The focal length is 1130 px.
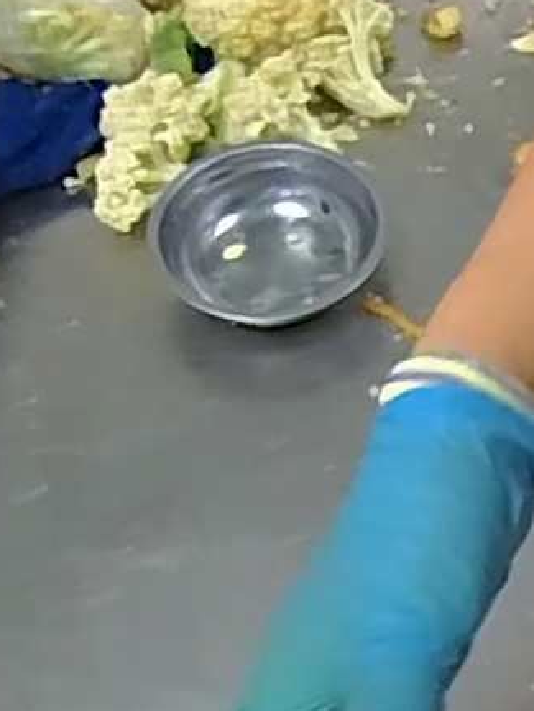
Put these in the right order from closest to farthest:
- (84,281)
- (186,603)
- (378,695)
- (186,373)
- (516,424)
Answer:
(378,695) → (516,424) → (186,603) → (186,373) → (84,281)

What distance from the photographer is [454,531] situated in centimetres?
30.8

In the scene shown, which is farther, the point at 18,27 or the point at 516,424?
the point at 18,27

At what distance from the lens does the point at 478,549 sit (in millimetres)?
310

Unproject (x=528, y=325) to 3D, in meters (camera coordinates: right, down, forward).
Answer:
(0.080, -0.009, 0.340)

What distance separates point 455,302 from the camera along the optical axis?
1.137ft

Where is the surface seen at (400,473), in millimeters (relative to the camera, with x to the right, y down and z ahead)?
(38, 34, 322)

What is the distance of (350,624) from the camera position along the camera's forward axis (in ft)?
1.003

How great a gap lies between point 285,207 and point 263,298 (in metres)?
0.065

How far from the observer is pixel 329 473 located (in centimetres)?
64.3

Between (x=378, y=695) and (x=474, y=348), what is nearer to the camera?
(x=378, y=695)

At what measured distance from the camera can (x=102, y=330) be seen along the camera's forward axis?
0.727 metres

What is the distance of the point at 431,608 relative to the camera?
300mm

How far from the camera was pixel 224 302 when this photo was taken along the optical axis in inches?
28.63

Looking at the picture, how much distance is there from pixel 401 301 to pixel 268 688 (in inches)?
15.91

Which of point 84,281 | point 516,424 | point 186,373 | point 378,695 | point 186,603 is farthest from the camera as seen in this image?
point 84,281

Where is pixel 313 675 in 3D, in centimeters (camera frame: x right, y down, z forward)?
(1.3, 9.0, 32.3)

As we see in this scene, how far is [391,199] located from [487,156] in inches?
3.06

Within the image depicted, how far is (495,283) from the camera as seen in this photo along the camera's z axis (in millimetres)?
346

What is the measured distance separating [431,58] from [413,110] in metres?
0.064

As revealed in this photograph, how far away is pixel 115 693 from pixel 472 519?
0.333 m

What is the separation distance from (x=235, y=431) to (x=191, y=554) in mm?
83
